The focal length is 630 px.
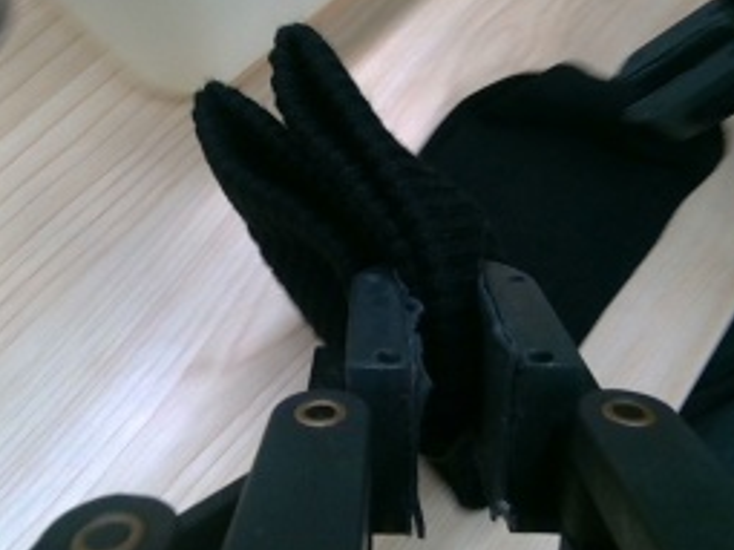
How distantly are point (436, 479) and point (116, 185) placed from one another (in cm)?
14.4

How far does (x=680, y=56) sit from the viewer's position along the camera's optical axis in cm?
20.4

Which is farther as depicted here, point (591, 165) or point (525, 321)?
point (591, 165)

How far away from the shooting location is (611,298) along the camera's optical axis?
223 millimetres

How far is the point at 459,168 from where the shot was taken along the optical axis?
23.0cm

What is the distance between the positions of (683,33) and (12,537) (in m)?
0.259

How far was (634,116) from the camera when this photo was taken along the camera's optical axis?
213 mm

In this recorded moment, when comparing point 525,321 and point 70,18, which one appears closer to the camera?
point 525,321

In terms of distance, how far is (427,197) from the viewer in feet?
0.346

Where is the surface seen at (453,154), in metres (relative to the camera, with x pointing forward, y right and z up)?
(0.231, 0.032, 0.045)

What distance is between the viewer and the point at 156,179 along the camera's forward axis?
0.705 feet

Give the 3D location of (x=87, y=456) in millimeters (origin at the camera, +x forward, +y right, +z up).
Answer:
(188, -84, -55)

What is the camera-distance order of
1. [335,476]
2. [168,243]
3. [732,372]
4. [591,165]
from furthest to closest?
[732,372] > [591,165] > [168,243] > [335,476]

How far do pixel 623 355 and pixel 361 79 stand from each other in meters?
0.139

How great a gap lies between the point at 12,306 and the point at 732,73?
23.4 centimetres

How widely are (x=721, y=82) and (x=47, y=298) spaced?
0.221 meters

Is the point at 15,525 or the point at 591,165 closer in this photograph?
the point at 15,525

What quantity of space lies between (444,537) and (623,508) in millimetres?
146

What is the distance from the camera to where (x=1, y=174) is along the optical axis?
20.9 cm

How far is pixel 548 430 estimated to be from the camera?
0.077 m

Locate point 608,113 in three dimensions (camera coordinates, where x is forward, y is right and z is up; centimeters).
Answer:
(22.0, 8.6, 5.7)

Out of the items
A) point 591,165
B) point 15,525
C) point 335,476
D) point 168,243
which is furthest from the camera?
point 591,165

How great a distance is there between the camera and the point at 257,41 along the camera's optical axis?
21.7cm
